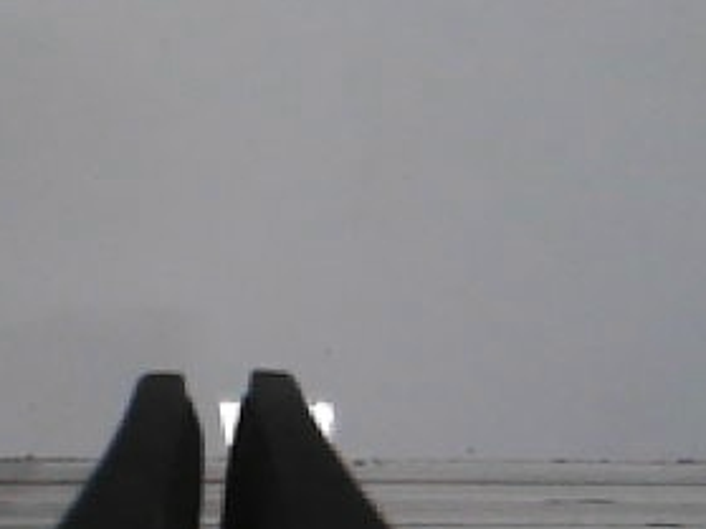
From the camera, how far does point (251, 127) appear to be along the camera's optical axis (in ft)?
0.577

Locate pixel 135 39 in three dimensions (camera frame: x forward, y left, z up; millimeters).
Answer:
(173, 31, 32)

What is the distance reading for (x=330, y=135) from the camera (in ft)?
0.583

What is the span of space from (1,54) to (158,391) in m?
0.080

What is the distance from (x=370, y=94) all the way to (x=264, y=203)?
2.2 cm

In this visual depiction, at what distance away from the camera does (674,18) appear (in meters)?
0.187

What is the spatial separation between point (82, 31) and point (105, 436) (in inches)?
2.21

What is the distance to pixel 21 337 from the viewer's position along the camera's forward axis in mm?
169

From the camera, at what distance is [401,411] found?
178mm

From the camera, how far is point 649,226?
18.5cm

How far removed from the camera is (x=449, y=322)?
0.180 meters

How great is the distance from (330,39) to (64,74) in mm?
39

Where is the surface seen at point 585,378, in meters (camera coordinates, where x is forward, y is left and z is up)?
(0.183, -0.032, -0.015)

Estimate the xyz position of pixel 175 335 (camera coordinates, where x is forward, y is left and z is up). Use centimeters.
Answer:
(17.3, 2.4, -1.0)

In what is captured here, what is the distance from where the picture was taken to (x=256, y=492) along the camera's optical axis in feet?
0.307

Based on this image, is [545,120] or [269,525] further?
[545,120]

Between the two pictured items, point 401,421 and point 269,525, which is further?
point 401,421

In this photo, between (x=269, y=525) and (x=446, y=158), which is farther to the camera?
(x=446, y=158)

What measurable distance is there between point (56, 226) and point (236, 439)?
3.07 inches

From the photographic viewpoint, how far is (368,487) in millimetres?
175

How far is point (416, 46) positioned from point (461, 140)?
1.5 centimetres
